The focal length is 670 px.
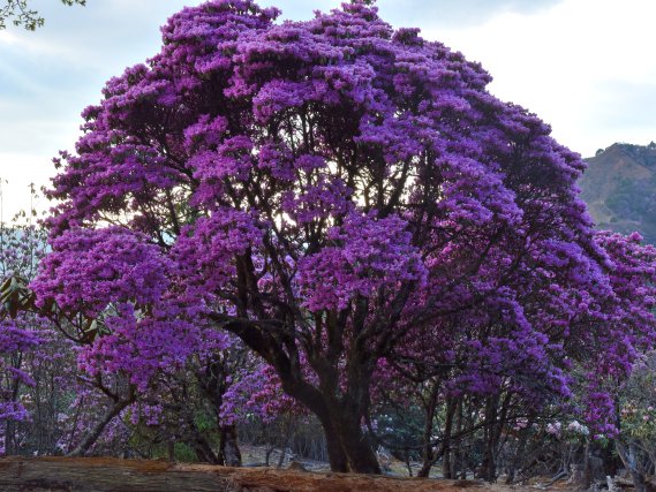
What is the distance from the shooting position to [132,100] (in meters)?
10.8

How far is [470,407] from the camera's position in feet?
44.5

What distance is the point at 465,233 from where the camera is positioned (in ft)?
38.4

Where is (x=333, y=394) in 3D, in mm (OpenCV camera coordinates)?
(100, 2581, 11586)

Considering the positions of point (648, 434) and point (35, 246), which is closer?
point (35, 246)

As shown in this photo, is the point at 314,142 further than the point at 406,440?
No

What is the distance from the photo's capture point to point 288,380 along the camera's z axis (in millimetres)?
12128

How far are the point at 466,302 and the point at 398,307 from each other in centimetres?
155

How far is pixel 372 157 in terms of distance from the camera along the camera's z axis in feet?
35.8

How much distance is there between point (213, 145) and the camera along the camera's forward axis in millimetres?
10977

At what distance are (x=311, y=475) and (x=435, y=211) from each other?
5.92m

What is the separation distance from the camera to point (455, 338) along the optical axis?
44.6ft

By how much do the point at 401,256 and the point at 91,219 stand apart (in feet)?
18.5

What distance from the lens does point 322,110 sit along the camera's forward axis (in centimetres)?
1076

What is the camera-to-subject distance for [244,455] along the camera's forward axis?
43837 mm

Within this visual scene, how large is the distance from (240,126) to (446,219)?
3.95 m

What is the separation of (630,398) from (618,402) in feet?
10.1

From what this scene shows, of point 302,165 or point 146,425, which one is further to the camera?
point 146,425

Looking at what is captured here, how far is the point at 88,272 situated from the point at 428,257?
6848 millimetres

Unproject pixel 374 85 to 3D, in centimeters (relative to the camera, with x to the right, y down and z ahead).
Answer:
(77, -269, 1119)

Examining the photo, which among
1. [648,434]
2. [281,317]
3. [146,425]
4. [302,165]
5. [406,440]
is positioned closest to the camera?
[302,165]

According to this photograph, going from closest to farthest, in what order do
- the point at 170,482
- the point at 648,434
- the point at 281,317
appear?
the point at 170,482 < the point at 281,317 < the point at 648,434

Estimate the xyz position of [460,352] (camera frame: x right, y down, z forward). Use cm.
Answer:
(266, 213, 1337)
